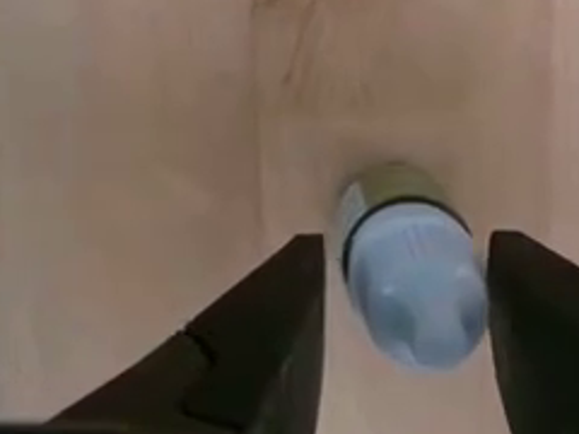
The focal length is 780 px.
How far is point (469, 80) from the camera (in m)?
0.126
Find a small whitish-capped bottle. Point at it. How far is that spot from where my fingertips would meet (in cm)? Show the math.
Where the fingertips would meet: at (402, 257), depth: about 11.0 cm
Small whitish-capped bottle: at (408, 283), depth: about 9.2 cm
Forward = object depth - fingertip depth = 9.2 - 11.0 = -1.8 cm
Right of the fingertips: about -0.1 cm
Down from the fingertips: about 0.0 cm
Distance = sqrt(forward^2 + right^2 + down^2) = sqrt((-1.8)^2 + (-0.1)^2 + 0.0^2) = 1.8 cm
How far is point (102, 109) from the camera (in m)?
0.124
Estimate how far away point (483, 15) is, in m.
0.124
